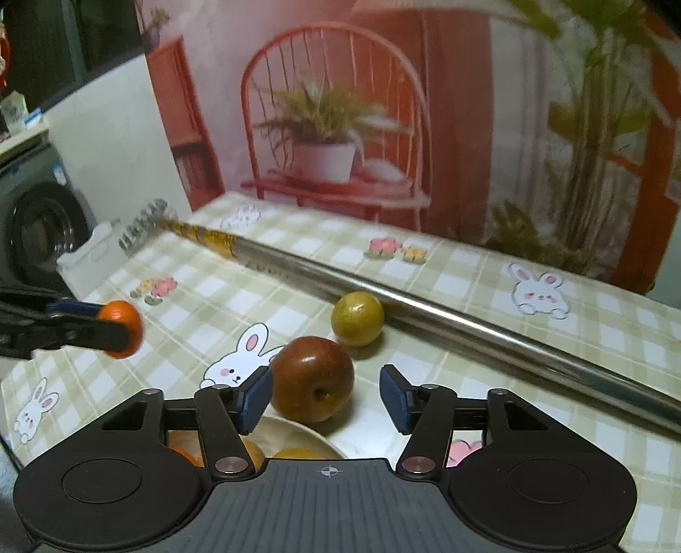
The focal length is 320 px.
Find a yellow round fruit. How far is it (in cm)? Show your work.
Pixel: (358, 317)
Edge pixels: (357, 292), (357, 347)
Size in pixels = 347 - 292 = 55 px
Real size ≈ 4.9 cm
Depth = focal length * real size / size in pixels = 320 * 4.9 / 55 = 28.5 cm
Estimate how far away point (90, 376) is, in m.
0.30
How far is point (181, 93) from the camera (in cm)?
64.5
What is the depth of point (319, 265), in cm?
34.6
